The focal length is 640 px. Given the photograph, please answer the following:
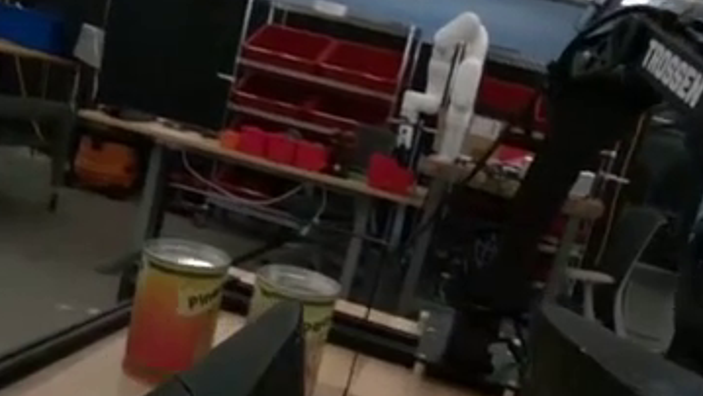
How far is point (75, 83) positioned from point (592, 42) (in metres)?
4.024

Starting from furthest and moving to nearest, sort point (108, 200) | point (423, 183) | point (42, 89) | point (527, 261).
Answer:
point (108, 200) → point (42, 89) → point (423, 183) → point (527, 261)

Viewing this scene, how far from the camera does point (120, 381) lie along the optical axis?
52.8cm

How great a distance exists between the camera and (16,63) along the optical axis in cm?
379.3

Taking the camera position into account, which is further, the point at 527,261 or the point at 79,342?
the point at 527,261

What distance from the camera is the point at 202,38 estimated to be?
4.008 metres

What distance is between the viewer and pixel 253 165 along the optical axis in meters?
3.184

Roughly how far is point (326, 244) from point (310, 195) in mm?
291

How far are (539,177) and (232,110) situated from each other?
138.93 inches

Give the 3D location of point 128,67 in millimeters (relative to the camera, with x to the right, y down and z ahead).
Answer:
(-1384, -805, 4008)

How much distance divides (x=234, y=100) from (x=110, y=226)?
45.03 inches

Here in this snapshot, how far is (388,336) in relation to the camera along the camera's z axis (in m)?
0.810

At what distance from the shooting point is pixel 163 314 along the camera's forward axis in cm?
48.4

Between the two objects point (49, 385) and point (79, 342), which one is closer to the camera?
point (49, 385)

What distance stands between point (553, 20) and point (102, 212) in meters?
3.512

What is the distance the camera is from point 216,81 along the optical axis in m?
4.010

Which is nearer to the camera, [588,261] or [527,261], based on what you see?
[527,261]

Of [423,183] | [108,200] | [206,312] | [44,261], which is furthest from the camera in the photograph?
[108,200]

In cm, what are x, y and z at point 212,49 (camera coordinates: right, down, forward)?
(-86.3, -91.5, 401.1)

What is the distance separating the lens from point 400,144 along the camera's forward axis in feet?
9.605

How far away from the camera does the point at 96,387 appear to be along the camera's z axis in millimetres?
519

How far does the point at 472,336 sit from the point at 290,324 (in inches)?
26.95

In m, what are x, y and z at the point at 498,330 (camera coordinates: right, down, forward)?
(0.175, 0.158, 0.745)
